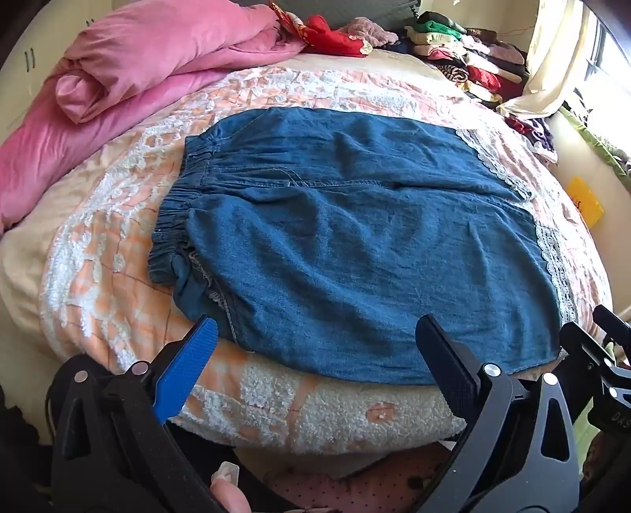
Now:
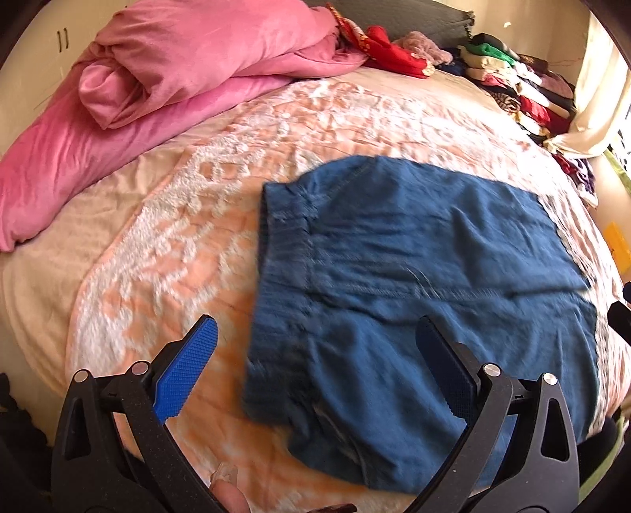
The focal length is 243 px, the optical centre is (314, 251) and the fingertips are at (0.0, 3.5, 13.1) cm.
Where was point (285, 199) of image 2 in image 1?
[198, 144]
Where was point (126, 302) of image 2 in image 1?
[87, 227]
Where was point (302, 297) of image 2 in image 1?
[195, 192]
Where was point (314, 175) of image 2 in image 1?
[218, 124]
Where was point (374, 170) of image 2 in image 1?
[266, 115]
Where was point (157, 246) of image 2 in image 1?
[113, 193]
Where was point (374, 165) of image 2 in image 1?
[267, 112]
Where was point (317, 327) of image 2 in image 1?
[199, 203]
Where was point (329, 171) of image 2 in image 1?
[232, 122]
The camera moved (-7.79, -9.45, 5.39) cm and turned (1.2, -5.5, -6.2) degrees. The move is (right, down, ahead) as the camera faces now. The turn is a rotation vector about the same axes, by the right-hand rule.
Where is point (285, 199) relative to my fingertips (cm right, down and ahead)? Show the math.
Same point in image 1: (198, 144)
Lens distortion: too large to triangulate
Depth by eye ≈ 21.9 cm
Right of the camera = (x - centre x) × depth / focal length = (285 - 314) × 21.9 / 243 = -2.6 cm
Down from the camera = (y - centre y) × depth / focal length = (199 - 251) × 21.9 / 243 = -4.7 cm
From the fingertips = (right, down, depth) - fingertips = (-2.6, -4.7, 21.9) - (0.0, 3.5, 13.1) = (-2.6, -8.2, 8.8) cm
Would closing now pinch that exact spot? no
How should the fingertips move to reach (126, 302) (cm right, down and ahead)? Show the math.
Same point in image 1: (87, 227)
Lens distortion: too large to triangulate
Depth by eye ≈ 15.9 cm
Right of the camera ≈ -16.2 cm
Down from the camera ≈ 4.3 cm
From the fingertips = (right, down, depth) - fingertips = (-16.2, 4.3, 15.9) - (0.0, 3.5, 13.1) = (-16.2, 0.8, 2.8) cm
Would closing now pinch that exact spot? no
